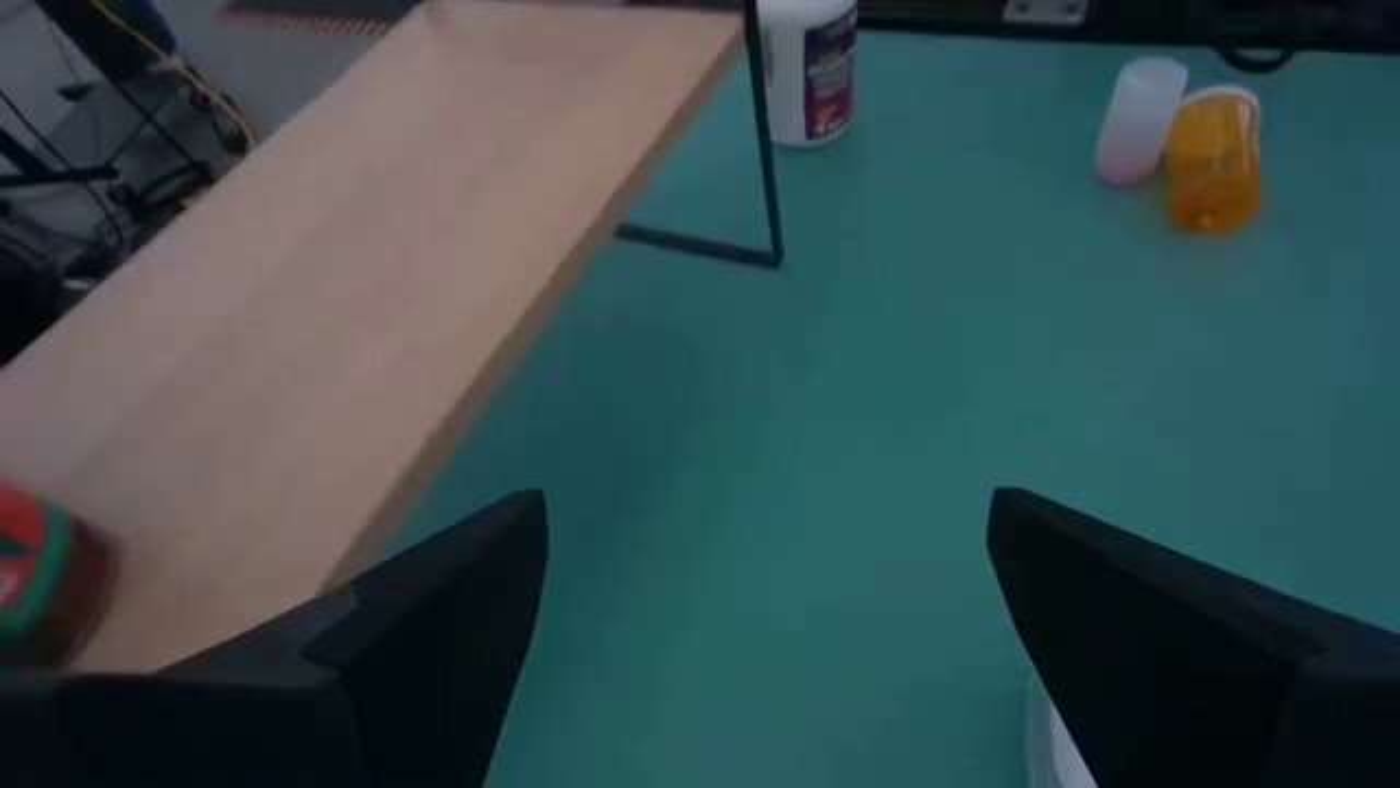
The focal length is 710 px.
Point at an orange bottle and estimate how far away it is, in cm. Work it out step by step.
Position in the image: (1212, 138)
Endpoints: (1212, 88), (1212, 233)
Apparent span = 233 - 88 = 145 px
True span ~ 7.6 cm
Depth = focal length * true span / apparent span = 710 * 7.6 / 145 = 37.2 cm
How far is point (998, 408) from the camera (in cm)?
34.2
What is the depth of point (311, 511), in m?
0.20
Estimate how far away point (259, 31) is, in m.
2.88
